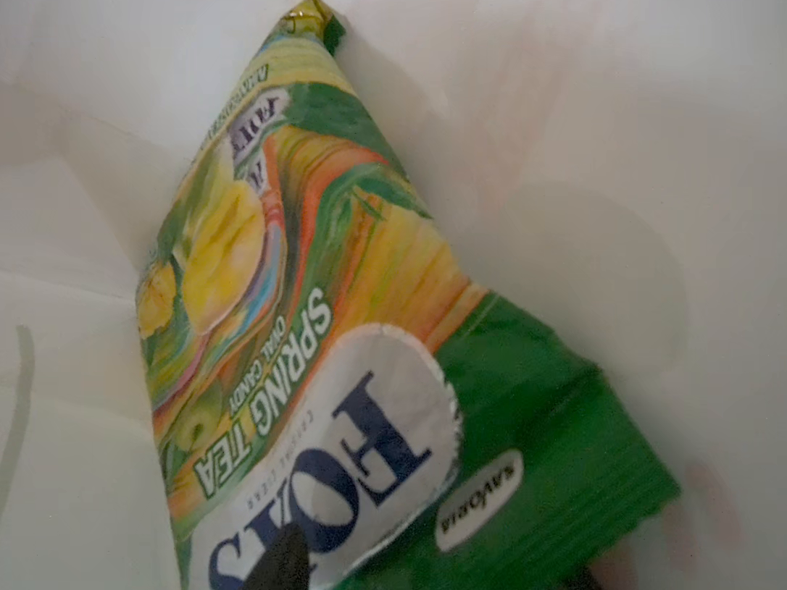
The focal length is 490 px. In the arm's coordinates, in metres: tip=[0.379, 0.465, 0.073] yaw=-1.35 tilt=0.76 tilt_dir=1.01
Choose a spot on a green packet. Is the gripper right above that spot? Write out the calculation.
Green packet: at (373, 405)
Going straight down, the gripper lands at: (412, 548)
Offset right in the image ≈ -0.006 m
Offset up in the image ≈ 0.026 m
Image right, in the arm's axes = (cos(yaw), sin(yaw)) = (cos(-1.35), sin(-1.35)) = (0.219, -0.976)
Image up, in the arm's axes = (-sin(yaw), cos(yaw)) = (0.976, 0.219)
Move = offset right · image right + offset up · image up = -0.006 · (0.219, -0.976) + 0.026 · (0.976, 0.219) = (0.024, 0.012) m
Target = tip + move = (0.379, 0.465) + (0.024, 0.012) = (0.403, 0.477) m
Length of the move = √(0.024² + 0.012²) = 0.027 m
Lined up (within 0.02 m)? 0.027 ≥ 0.02, so no
